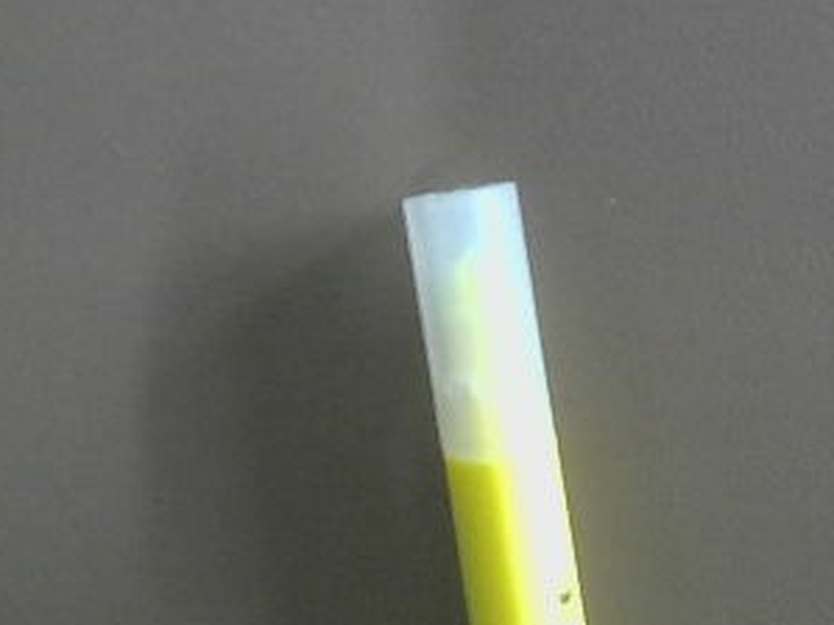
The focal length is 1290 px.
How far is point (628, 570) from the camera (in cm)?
18.6
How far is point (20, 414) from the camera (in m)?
0.182
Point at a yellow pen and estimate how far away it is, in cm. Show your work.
Position in the image: (467, 244)
Opposite edges: (455, 518), (565, 500)
Span in the image = √((565 - 455)² + (518 - 500)²) = 111 px
Actual span ≈ 1.5 cm
Depth = focal length · actual span / span in the image = 1290 · 1.5 / 111 = 17.4 cm
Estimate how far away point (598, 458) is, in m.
0.185
